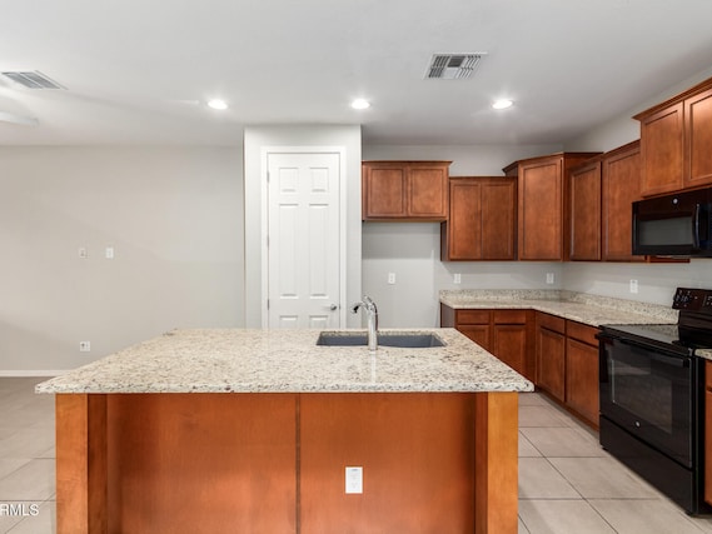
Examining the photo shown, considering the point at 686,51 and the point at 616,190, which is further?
the point at 616,190

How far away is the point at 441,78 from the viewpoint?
2771mm

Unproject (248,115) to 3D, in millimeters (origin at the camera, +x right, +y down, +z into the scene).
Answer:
(-966, -1355, 3472)

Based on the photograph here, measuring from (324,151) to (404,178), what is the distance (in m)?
0.89

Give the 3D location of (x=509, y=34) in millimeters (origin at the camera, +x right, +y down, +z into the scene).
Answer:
(883, -1338, 2254)

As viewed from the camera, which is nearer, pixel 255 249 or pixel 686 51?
pixel 686 51

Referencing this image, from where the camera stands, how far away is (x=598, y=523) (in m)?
2.06

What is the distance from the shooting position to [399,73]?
2.69 metres

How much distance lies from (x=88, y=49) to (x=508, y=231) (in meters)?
3.87

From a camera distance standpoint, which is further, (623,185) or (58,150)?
(58,150)

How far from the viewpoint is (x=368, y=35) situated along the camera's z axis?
2.26m

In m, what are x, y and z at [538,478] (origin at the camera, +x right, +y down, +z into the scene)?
(1.15, 1.33, 2.48)

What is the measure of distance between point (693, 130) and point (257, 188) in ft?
10.6

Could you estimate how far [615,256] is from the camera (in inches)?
127

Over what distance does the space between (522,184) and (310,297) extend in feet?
8.09

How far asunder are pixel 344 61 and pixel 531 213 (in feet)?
8.24

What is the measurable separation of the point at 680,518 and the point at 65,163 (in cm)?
616

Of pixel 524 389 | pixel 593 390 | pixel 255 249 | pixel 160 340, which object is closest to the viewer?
pixel 524 389

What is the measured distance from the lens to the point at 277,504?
1.76 metres

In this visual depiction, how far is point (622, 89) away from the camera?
120 inches

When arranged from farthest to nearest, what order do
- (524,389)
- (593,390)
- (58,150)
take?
(58,150)
(593,390)
(524,389)

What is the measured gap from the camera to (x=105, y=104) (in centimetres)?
323

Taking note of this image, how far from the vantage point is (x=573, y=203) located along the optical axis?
375 cm
